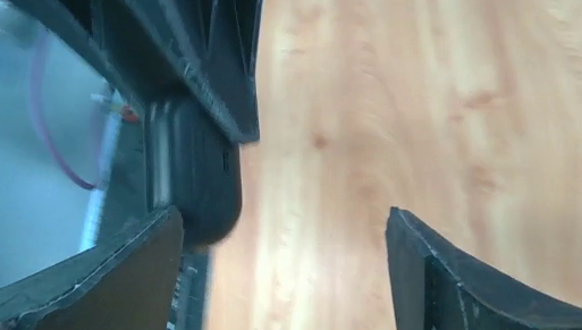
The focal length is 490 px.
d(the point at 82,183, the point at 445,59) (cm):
45.5
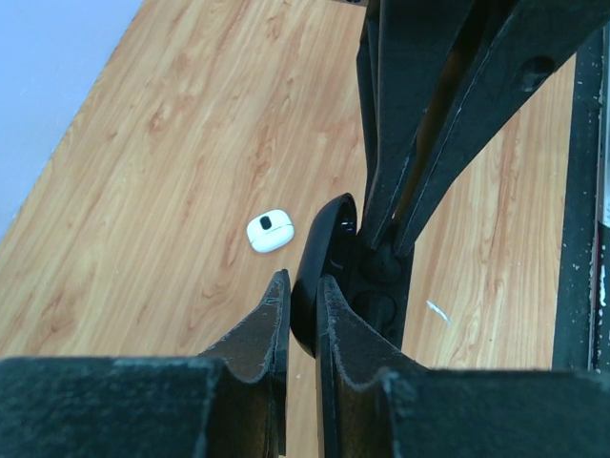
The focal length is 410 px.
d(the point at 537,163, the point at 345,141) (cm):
23.0
